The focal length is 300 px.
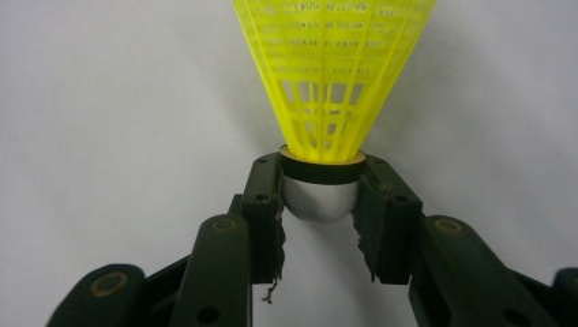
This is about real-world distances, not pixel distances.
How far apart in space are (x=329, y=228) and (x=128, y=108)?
0.337ft

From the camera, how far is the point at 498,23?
0.120 metres

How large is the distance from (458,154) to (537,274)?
0.059 meters

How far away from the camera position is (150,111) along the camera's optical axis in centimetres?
13.1

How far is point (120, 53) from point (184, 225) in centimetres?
8.2

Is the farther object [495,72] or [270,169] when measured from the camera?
[495,72]

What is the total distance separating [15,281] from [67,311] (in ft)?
0.444

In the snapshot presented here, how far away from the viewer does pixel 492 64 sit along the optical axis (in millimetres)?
120

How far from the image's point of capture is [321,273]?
12.7 cm

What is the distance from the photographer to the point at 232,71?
0.128 m

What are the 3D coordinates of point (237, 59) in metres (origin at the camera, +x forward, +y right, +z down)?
(0.127, -0.022, -0.045)

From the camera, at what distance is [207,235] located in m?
0.062

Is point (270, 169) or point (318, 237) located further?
point (318, 237)

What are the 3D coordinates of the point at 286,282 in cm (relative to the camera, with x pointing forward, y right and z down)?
(12.8, -0.1, 5.2)

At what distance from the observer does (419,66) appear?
122 millimetres

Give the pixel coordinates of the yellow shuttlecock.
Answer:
[330, 75]

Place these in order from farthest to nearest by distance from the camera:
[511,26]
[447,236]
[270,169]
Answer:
[511,26]
[270,169]
[447,236]

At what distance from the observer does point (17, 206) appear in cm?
13.8
